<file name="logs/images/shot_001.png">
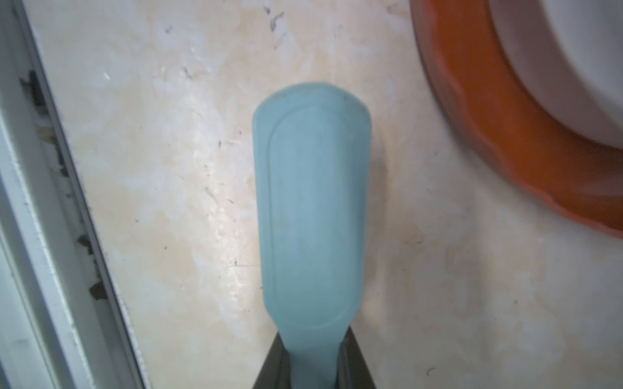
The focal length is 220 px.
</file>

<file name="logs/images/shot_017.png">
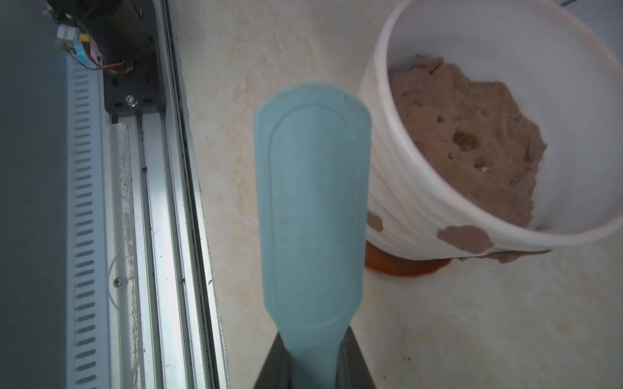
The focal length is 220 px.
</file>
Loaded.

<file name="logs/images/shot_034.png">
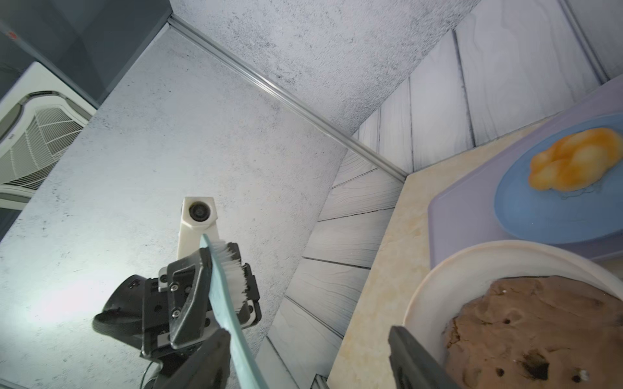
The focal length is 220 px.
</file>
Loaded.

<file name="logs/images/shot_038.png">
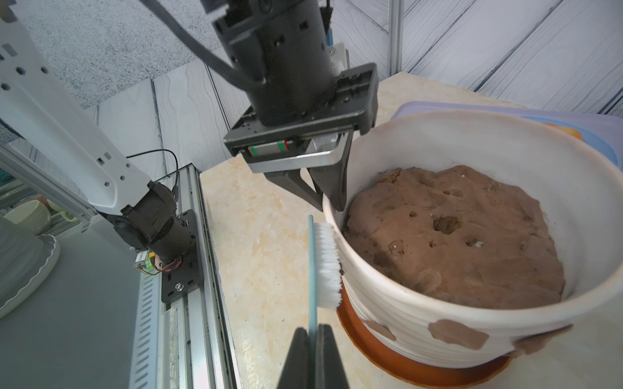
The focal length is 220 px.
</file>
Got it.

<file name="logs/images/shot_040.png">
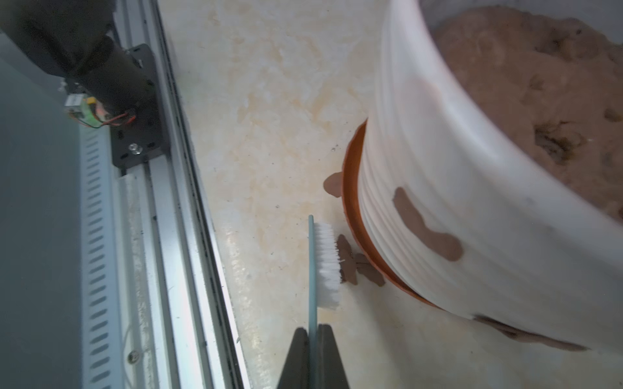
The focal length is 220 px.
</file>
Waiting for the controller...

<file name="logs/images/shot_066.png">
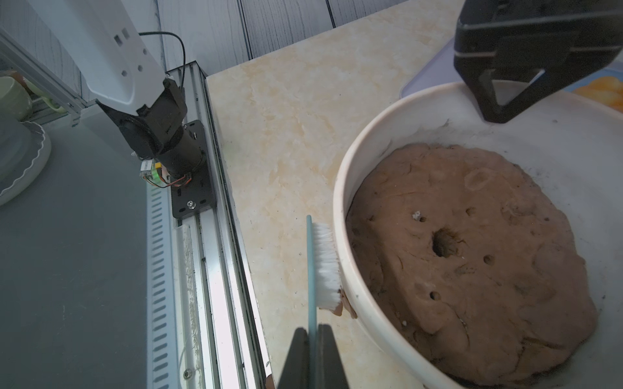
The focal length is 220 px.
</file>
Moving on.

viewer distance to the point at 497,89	16.3 cm
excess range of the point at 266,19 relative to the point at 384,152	35.1 cm
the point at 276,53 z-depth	52.0 cm
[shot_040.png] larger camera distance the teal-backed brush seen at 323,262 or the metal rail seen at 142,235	the metal rail
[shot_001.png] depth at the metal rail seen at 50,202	10.1 cm
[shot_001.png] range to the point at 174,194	9.9 cm
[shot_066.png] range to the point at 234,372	25.6 cm
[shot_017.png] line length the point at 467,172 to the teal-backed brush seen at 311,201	18.1 cm
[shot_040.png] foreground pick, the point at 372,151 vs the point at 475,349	the point at 372,151
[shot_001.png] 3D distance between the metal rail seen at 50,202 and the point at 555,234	23.6 cm
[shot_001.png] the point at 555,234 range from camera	10.2 cm
